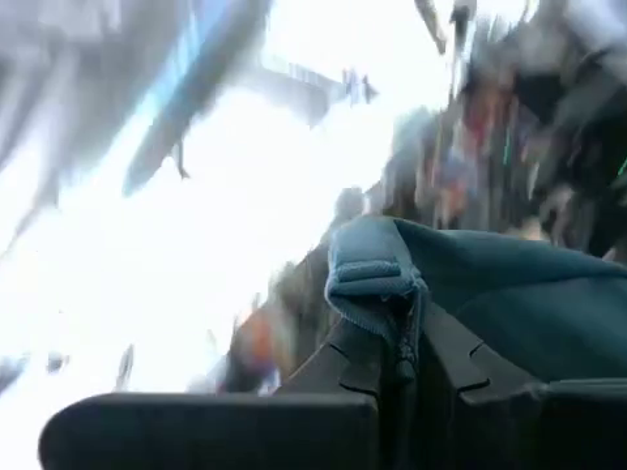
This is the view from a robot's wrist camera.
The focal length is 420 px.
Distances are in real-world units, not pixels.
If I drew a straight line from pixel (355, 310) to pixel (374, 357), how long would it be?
Around 1.9 centimeters.

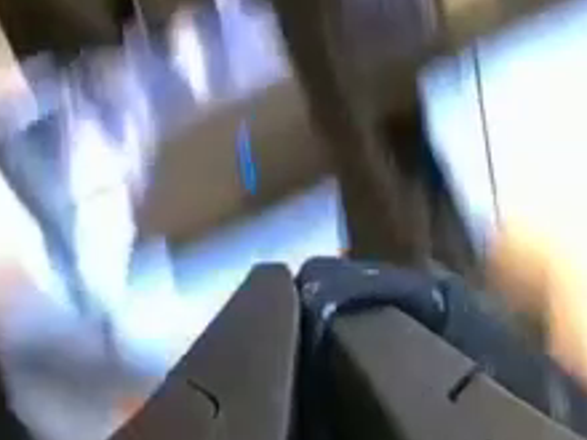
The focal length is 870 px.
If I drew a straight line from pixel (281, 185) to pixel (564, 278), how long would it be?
Around 46.3 centimeters.

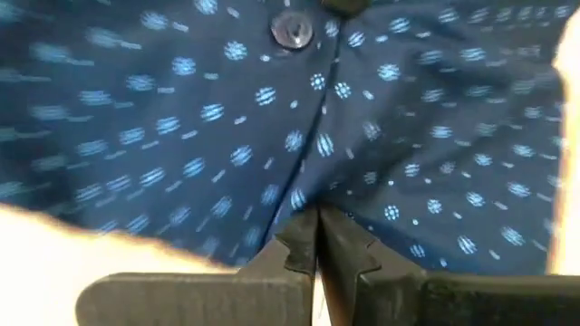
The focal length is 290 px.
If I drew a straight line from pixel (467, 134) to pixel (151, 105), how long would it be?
Around 13.9 centimeters.

